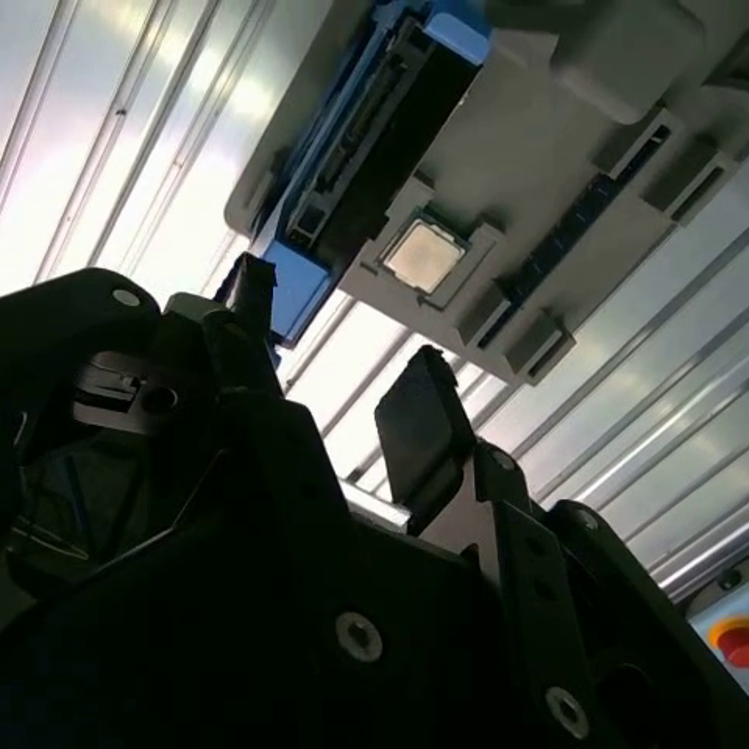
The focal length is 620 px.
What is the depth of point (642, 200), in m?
0.32
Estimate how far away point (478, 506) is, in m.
0.11
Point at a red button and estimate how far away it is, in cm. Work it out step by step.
Pixel: (746, 651)
Edges: (744, 628), (744, 667)
Apparent size = 667 − 628 = 39 px
Actual size ≈ 2.7 cm
Depth = focal length × actual size ÷ apparent size = 620 × 2.7 ÷ 39 = 42.9 cm
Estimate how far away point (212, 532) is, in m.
0.08
